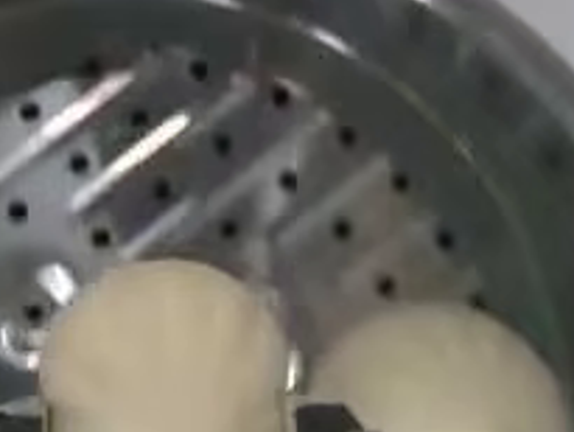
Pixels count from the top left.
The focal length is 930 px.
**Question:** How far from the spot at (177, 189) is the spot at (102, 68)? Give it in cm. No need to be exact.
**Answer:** 5 cm

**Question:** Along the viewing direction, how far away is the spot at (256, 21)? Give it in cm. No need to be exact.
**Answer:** 28 cm

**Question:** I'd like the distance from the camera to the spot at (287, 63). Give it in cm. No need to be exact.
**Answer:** 29 cm

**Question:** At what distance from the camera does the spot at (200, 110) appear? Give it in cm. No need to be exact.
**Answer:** 30 cm

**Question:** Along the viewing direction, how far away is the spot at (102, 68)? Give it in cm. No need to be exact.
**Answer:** 29 cm

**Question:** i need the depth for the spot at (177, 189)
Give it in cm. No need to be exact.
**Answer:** 29 cm

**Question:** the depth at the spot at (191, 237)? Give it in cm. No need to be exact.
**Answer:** 29 cm

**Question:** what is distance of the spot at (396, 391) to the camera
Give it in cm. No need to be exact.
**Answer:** 27 cm

